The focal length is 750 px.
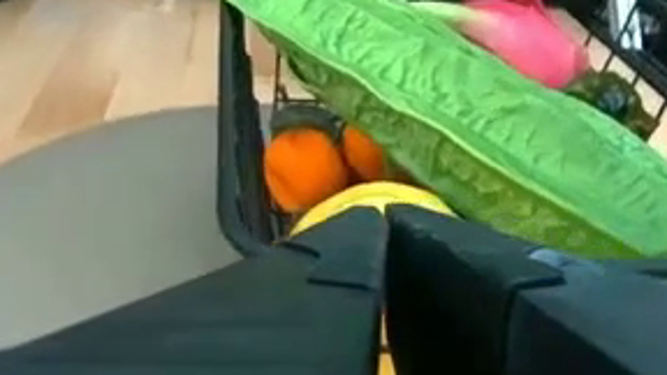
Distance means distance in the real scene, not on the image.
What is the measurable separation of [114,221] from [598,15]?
23.78 inches

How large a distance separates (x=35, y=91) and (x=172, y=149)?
135 millimetres

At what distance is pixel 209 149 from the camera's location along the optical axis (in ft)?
1.589

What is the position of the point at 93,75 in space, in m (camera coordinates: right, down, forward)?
(-0.186, -0.087, 0.569)

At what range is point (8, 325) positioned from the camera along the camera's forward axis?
33.2 centimetres

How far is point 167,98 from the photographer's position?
1.800 feet

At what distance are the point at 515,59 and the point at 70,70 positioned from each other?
359 millimetres

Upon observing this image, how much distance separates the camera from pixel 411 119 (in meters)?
0.260

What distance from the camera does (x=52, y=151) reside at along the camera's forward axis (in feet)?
1.504

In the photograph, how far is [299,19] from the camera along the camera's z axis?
0.973 feet

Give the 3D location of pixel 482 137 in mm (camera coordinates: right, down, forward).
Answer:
(49, -17, 247)

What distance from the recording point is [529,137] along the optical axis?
0.244 meters

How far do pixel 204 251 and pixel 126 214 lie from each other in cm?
5.5

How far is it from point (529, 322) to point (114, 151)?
1.402 ft

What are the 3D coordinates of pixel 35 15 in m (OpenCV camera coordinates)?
(-0.277, -0.160, 0.676)

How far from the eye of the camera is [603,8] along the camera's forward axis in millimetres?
795

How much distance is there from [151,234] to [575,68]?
239 millimetres

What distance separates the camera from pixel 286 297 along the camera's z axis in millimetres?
69
